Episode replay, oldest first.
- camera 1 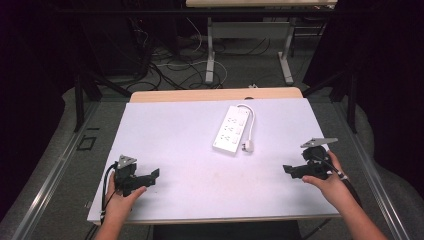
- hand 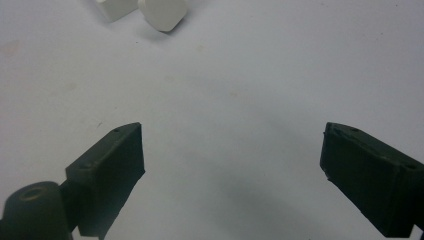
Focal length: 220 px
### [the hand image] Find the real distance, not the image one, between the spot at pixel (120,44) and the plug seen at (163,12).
53 mm

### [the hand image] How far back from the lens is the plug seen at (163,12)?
196 mm

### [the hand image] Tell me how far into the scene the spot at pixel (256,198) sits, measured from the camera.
154 mm

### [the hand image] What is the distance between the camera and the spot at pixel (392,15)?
211 mm

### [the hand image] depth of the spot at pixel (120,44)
211 mm

